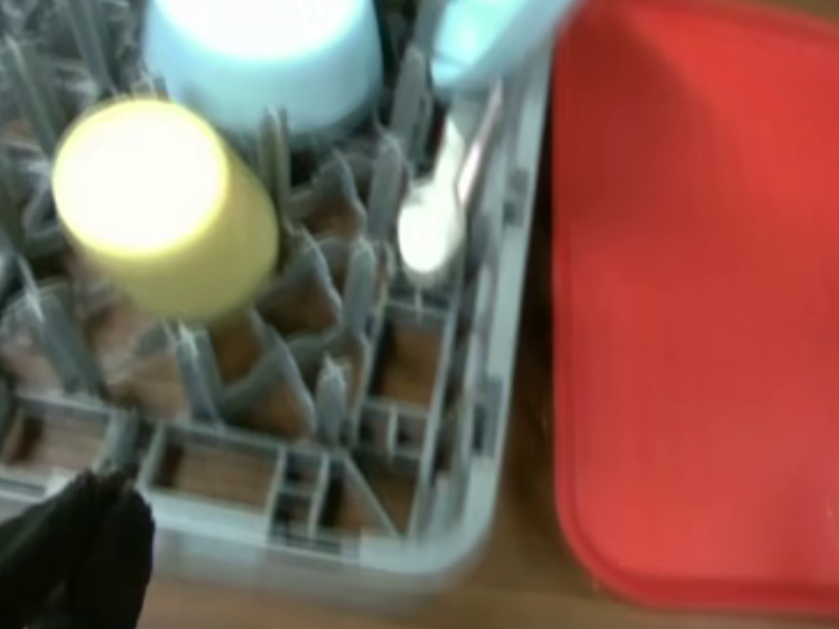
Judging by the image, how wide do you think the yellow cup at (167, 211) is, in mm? about 61 mm
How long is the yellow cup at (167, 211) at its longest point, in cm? about 9.1 cm
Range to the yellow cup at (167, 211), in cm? about 25.1 cm
